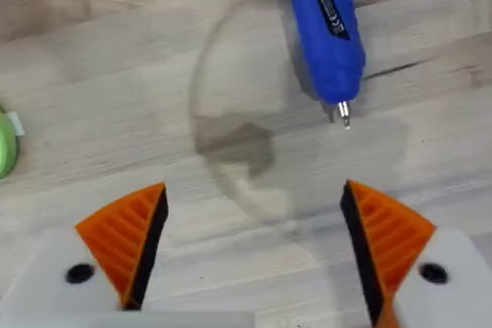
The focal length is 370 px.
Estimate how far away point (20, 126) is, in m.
0.350
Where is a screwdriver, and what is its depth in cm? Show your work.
Pixel: (326, 19)
Endpoints: (307, 67), (364, 54)
Apparent size = √((364 - 307)² + (67 - 54)²) = 58 px
Physical size ≈ 4.5 cm
Distance = focal length · physical size / apparent size = 370 · 4.5 / 58 = 28.7 cm
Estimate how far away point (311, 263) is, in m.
0.385
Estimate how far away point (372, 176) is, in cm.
35.7
